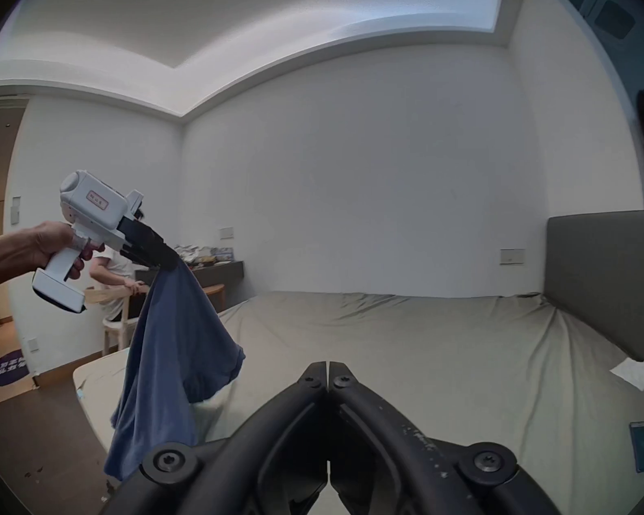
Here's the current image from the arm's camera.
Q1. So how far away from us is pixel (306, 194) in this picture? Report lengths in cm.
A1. It's about 160.7cm away.

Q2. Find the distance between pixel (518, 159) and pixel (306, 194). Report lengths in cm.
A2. ~148.1cm

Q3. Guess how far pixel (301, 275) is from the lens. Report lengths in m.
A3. Depth: 1.687m.

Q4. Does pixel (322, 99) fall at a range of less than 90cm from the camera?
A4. no

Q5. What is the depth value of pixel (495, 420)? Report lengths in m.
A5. Depth: 0.329m.

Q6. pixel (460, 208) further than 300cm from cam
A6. no

